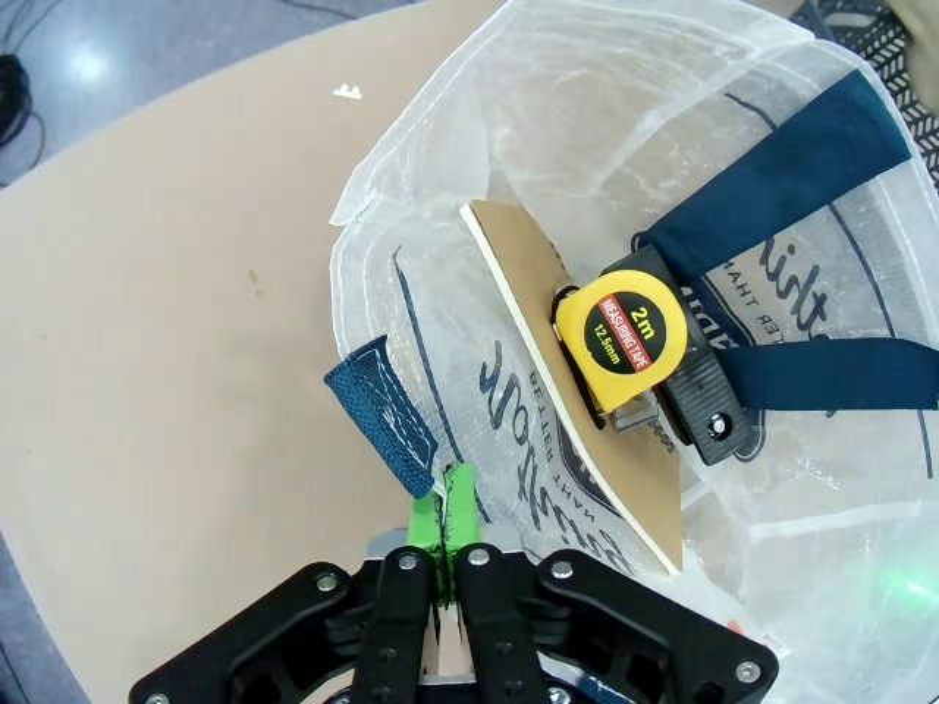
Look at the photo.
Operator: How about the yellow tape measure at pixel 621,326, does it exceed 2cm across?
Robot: yes
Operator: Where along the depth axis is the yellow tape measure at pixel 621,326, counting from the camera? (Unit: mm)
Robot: roughly 208mm
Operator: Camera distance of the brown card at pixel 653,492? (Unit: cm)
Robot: roughly 22.5cm
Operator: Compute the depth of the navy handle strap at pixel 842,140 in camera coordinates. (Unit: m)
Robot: roughly 0.129m
